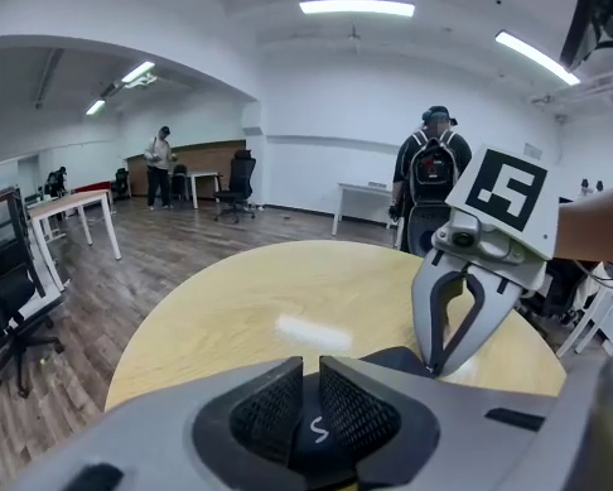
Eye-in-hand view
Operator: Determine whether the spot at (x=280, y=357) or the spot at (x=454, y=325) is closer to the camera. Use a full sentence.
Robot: Between the spot at (x=280, y=357) and the spot at (x=454, y=325), the one more in the foreground is the spot at (x=280, y=357).
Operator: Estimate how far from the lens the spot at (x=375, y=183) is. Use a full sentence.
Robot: The distance from the camera to the spot at (x=375, y=183) comes out to 99.7 in.
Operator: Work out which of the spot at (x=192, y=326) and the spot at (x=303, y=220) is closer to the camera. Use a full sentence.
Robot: Looking at the spot at (x=192, y=326) and the spot at (x=303, y=220), the camera sits closer to the spot at (x=192, y=326).
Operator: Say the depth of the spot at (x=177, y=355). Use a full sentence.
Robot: The range from the camera to the spot at (x=177, y=355) is 5.8 in.
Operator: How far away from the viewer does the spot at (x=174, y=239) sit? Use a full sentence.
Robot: Relative to the camera, the spot at (x=174, y=239) sits at a depth of 91.0 in.
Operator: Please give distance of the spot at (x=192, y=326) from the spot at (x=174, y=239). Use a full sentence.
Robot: The spot at (x=174, y=239) lies at a distance from the spot at (x=192, y=326) of about 106.5 in.
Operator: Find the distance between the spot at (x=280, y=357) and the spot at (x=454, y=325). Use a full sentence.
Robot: Measured point to point, the spot at (x=280, y=357) and the spot at (x=454, y=325) are 9.4 in apart.
